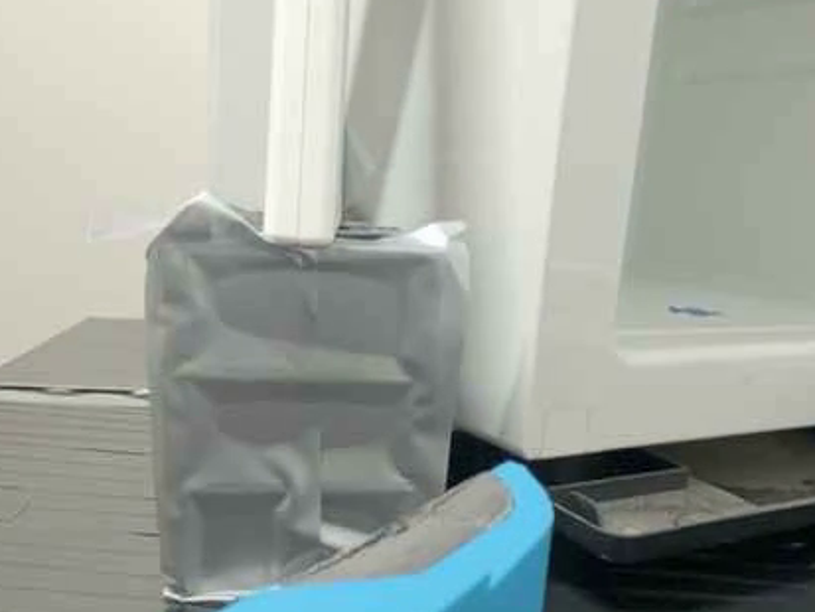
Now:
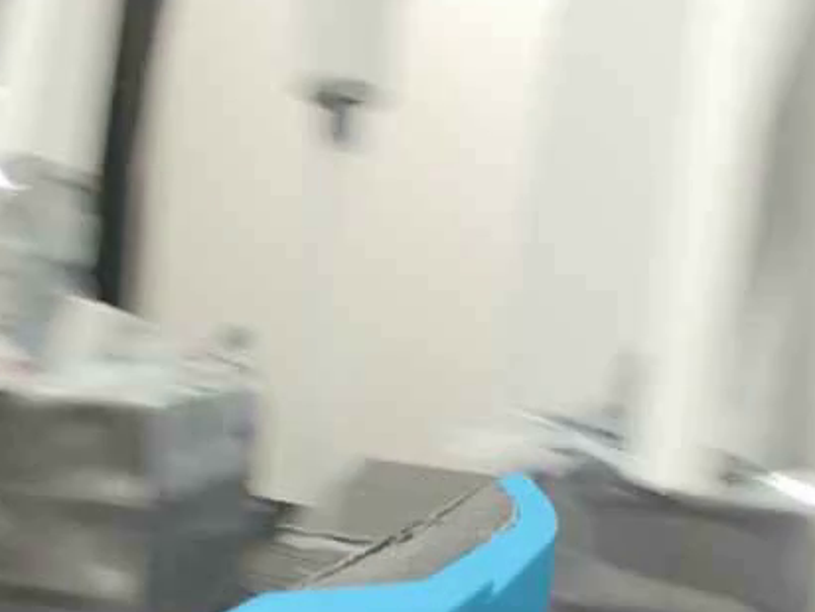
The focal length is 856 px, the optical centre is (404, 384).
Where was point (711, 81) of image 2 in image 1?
out of view
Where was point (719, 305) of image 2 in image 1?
[334, 34]
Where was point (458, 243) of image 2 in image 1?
[189, 88]
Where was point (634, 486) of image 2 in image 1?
[261, 242]
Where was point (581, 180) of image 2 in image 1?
out of view
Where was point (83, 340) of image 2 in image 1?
out of view
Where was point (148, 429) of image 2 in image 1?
out of view
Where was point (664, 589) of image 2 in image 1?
[304, 351]
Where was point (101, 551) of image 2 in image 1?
out of view
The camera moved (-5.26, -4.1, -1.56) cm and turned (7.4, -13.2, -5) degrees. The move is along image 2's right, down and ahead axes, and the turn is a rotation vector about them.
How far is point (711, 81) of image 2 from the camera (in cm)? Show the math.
Same point in image 1: out of view, so can't triangulate
Depth by eye ~ 27.2 cm
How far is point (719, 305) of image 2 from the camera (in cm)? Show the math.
Same point in image 1: (334, 34)
Lens distortion: small
Without the rotation = (334, 34) rotated by (-7.4, 13.2, 5) degrees = (556, 158)
Parallax in x = 556 - 719 = -163 px
Pixels from centre = 556 - 404 = 152 px
Depth = (focal length * move right - pixels from centre * move ahead) / parallax = (856 * (-5.26) - 152 * (-1.56)) / (-163) = (-4502.56 - (-237.12)) / (-163) = -4265.44 / (-163) = 26.2 cm
